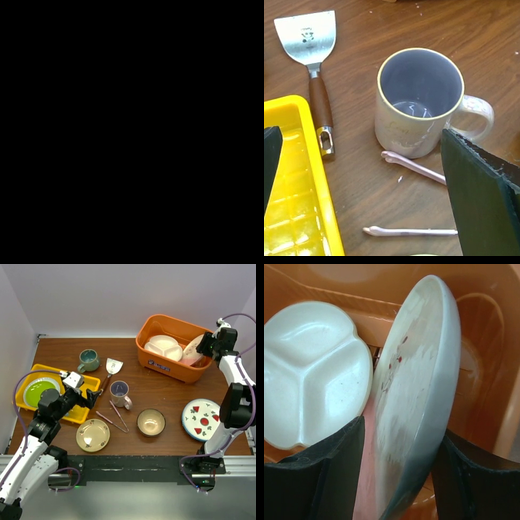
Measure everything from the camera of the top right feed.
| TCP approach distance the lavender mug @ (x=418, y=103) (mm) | 163 |
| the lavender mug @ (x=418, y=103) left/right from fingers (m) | right 0.063 |
